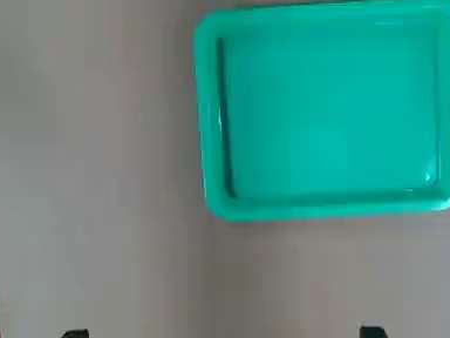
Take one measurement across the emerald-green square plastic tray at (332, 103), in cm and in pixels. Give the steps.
Real size ≈ 26.5 cm
Opposite edges: (327, 4), (340, 215)
Size in the image = √((340 - 327)² + (215 - 4)²) = 211 px
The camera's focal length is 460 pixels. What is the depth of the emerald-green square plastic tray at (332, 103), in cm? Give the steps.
Distance from the camera = focal length · real size / size in the image = 460 · 26.5 / 211 = 57.8 cm
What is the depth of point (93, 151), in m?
0.615
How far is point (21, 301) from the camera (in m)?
0.644
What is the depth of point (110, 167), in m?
0.616
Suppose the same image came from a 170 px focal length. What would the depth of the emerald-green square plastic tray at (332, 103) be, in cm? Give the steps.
Distance from the camera = focal length · real size / size in the image = 170 · 26.5 / 211 = 21.4 cm
